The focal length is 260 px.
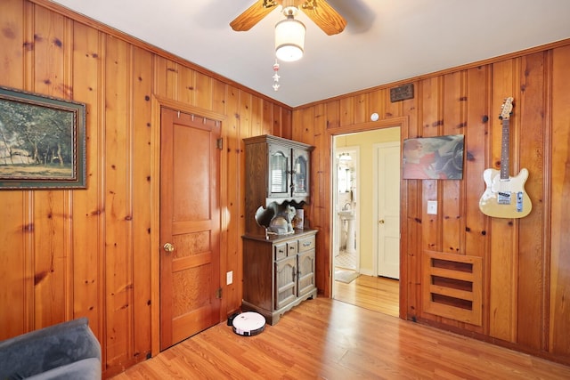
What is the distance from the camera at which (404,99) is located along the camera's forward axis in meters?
2.84

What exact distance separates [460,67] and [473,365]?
2610mm

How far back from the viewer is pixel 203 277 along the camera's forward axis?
2605mm

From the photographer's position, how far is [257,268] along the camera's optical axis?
286 centimetres

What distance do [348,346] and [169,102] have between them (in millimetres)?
2686

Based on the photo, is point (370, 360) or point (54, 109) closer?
point (54, 109)

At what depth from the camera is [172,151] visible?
2338 millimetres

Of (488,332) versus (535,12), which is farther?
(488,332)

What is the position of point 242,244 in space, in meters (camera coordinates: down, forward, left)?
(0.63, 3.01, 0.49)

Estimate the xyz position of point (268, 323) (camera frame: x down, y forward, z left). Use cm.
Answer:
(139, 272, 17)

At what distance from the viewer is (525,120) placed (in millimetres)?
2248

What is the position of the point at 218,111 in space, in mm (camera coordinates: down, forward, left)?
(-820, 2734, 695)

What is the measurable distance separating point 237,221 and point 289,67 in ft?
5.58

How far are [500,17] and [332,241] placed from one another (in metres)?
2.64

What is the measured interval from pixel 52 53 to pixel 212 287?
7.41ft

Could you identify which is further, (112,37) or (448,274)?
(448,274)

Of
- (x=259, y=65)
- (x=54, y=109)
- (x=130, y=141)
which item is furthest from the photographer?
(x=259, y=65)

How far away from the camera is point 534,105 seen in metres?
2.21

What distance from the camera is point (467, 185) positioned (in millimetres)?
2494

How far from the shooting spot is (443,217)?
262 cm

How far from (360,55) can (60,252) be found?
2750 millimetres

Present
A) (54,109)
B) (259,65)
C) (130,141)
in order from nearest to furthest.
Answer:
(54,109)
(130,141)
(259,65)

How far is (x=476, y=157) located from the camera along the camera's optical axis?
246 centimetres
